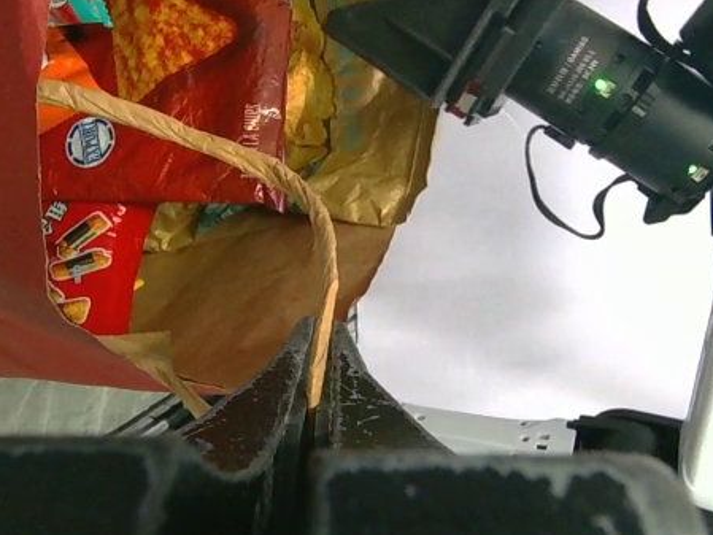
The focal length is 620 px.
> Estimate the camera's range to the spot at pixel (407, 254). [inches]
Relative to the camera, the spot at pixel (407, 254) sits at a depth of 32.8in.
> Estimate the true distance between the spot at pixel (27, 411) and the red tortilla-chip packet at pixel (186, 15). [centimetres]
A string stretched from the spot at pixel (27, 411) to the red tortilla-chip packet at pixel (186, 15) would measure 29.2cm.
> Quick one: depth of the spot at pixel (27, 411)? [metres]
The z-distance from the camera to the spot at pixel (27, 411) is 0.415m.
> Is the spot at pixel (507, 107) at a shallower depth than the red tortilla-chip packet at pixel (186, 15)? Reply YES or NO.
NO
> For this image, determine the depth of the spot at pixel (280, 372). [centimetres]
The distance from the camera to the spot at pixel (280, 372) is 10.8cm.
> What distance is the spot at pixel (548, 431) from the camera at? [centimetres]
From the lens, the spot at pixel (548, 431) is about 48.5cm away.
